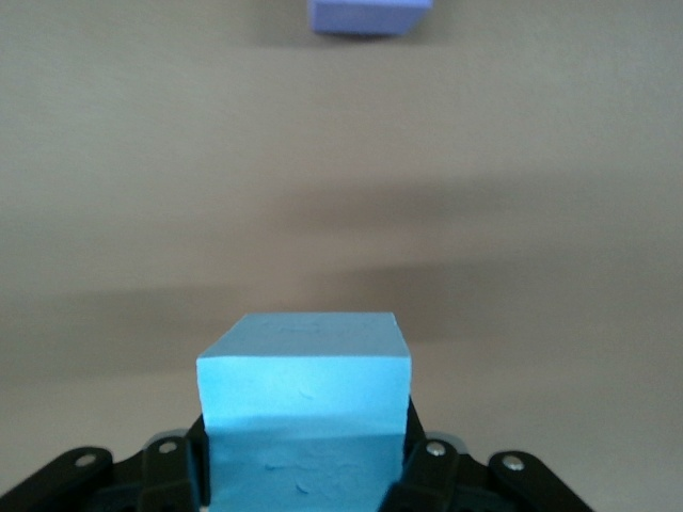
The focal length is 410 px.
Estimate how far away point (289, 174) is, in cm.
27.7
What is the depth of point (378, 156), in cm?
28.1
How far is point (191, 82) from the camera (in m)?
0.255
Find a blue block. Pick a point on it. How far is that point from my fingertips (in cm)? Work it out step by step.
Where the fingertips would meet: at (317, 407), depth: about 16.4 cm
Blue block: at (304, 392), depth: about 11.4 cm
Ahead = object depth - fingertip depth = 11.4 - 16.4 = -5.0 cm
Right of the fingertips: about 0.0 cm
Down from the fingertips: about -2.3 cm
Distance = sqrt(ahead^2 + right^2 + down^2) = sqrt((-5.0)^2 + 0.0^2 + (-2.3)^2) = 5.5 cm
